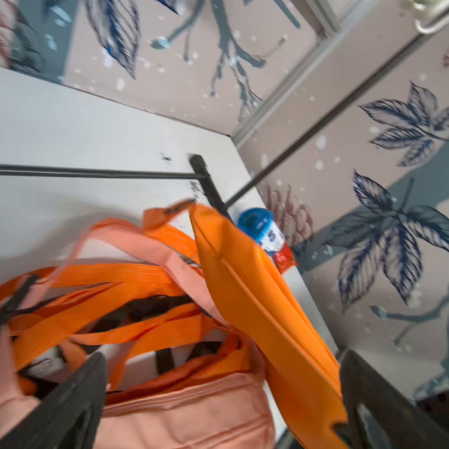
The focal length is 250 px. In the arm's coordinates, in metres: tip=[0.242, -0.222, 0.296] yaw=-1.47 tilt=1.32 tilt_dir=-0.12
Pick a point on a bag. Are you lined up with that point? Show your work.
Bag: pixel (202, 406)
Where the gripper would land, going straight down: (39, 436)
Offset right in the image ≈ 0.141 m
Offset up in the image ≈ 0.029 m
Image right, in the arm's axes = (cos(yaw), sin(yaw)) = (cos(-1.47), sin(-1.47)) = (0.101, -0.995)
Image up, in the arm's axes = (-sin(yaw), cos(yaw)) = (0.995, 0.101)
Move = offset right · image right + offset up · image up = 0.141 · (0.101, -0.995) + 0.029 · (0.995, 0.101) = (0.043, -0.137) m
New position = tip + move = (0.242, -0.222) + (0.043, -0.137) = (0.285, -0.359) m
Distance to move = √(0.043² + (-0.137)²) = 0.144 m
Lined up (within 0.02 m)? 0.144 ≥ 0.02, so no
